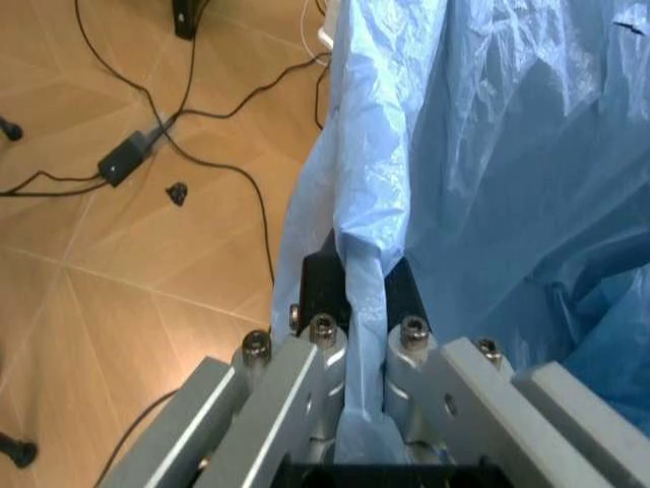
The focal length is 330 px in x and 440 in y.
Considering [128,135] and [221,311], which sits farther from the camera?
[128,135]

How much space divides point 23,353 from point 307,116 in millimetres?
856

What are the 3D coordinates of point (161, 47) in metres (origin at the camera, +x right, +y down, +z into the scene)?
(-0.524, -0.480, 1.046)

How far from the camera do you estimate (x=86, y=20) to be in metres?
1.011

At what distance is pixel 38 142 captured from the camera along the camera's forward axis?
0.837 metres

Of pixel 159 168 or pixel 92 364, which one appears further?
pixel 159 168

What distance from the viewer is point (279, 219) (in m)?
0.927

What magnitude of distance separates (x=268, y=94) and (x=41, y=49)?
65.1 centimetres

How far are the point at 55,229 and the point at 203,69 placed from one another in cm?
54.7

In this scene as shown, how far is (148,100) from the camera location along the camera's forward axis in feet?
3.157

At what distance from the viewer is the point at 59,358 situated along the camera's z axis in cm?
68.4

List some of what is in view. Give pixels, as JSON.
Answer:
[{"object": "blue bag", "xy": [486, 184]}]

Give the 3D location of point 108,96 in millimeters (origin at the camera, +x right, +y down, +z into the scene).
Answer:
(-625, -325, 935)

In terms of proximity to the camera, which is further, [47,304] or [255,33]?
[255,33]

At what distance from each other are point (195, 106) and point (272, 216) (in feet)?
1.192

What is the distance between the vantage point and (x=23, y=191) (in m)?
0.786

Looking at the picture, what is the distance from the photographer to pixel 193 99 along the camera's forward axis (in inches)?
39.47

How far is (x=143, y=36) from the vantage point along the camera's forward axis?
104.3cm
